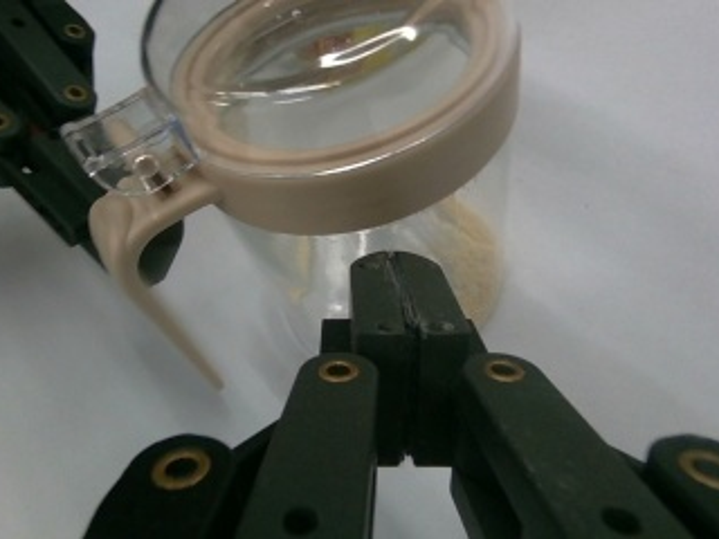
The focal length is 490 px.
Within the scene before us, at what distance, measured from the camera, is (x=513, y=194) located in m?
0.189

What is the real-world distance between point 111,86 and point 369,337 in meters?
0.295

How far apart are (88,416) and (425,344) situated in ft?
0.500

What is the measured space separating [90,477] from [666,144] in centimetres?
23.9

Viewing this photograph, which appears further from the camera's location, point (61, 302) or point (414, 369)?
point (61, 302)

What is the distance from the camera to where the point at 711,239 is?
162 millimetres

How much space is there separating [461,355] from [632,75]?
19.6cm

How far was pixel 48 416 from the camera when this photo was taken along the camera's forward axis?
0.581ft

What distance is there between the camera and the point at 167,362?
0.589 ft

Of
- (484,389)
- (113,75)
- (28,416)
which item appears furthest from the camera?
(113,75)

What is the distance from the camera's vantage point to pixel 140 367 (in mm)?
181

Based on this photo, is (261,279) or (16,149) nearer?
(16,149)

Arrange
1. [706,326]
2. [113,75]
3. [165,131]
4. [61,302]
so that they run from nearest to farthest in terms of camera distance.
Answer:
[165,131] → [706,326] → [61,302] → [113,75]

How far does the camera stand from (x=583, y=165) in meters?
0.190

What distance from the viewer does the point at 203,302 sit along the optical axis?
7.57 inches

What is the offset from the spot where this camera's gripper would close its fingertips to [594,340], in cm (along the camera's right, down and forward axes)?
(6.5, 1.5, 3.8)

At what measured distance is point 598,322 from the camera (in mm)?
154

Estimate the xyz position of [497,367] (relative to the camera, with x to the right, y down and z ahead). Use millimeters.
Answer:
(20, 14, 72)

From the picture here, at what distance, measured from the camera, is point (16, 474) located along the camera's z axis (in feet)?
0.547

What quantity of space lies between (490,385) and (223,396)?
4.82 inches

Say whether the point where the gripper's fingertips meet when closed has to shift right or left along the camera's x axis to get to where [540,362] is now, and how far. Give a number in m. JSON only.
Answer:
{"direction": "right", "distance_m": 0.048}

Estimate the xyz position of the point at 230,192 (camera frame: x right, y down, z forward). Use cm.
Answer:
(-2.9, -1.7, 10.9)

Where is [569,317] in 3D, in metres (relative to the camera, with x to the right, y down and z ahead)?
(0.067, 0.015, 0.156)

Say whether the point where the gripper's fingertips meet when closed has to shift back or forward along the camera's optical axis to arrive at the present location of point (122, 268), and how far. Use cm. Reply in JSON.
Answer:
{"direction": "back", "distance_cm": 2.1}

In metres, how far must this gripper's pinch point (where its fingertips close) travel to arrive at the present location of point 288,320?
0.075

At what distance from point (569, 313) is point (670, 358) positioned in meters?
0.030

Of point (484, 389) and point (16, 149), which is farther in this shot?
point (16, 149)
